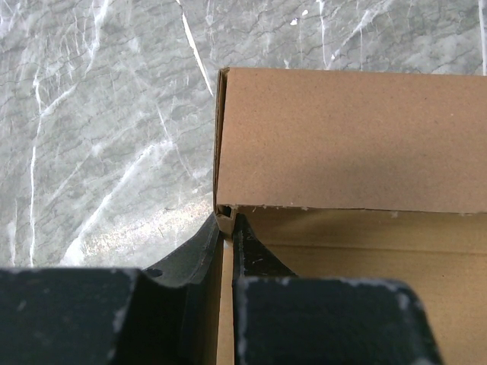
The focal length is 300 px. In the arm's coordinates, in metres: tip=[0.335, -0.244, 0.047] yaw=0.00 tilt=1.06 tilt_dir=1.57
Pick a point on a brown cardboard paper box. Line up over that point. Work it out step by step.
Brown cardboard paper box: pixel (354, 171)
Spot straight below the gripper: (230, 219)
Offset right in the image ≈ 0.040 m
Offset up in the image ≈ 0.012 m
Image right, in the arm's axes = (cos(yaw), sin(yaw)) = (cos(0.00), sin(0.00)) = (1.000, 0.000)
Image up, in the arm's axes = (-sin(yaw), cos(yaw)) = (0.000, 1.000)
Move = offset right × image right + offset up × image up = 0.040 × (1.000, 0.000) + 0.012 × (0.000, 1.000) = (0.040, 0.012) m
Goal = tip + move = (0.335, -0.244) + (0.040, 0.012) = (0.375, -0.232) m
Distance to move = √(0.040² + 0.012²) = 0.042 m
Lined up before the move (within 0.02 m)? 0.042 ≥ 0.02, so no
